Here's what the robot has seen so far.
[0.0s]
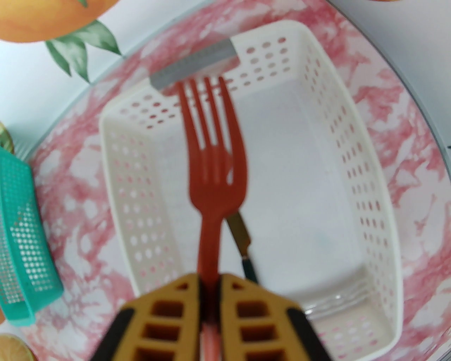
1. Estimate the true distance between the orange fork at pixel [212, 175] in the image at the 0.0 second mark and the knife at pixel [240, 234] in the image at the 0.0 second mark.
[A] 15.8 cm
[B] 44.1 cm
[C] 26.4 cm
A
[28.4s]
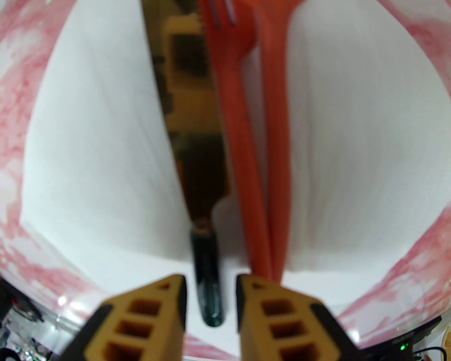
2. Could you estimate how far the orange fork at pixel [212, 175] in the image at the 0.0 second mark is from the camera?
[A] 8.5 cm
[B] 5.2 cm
A
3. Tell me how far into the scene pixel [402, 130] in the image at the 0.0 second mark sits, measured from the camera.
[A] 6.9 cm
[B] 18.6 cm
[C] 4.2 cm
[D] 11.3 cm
B
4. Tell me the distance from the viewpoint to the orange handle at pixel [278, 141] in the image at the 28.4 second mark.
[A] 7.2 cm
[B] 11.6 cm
A
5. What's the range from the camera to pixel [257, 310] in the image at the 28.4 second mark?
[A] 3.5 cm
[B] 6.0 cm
B
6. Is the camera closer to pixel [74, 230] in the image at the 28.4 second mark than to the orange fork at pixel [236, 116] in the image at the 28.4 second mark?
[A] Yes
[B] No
B
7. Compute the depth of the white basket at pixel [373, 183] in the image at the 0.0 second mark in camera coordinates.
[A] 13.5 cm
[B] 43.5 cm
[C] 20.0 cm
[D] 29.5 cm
A
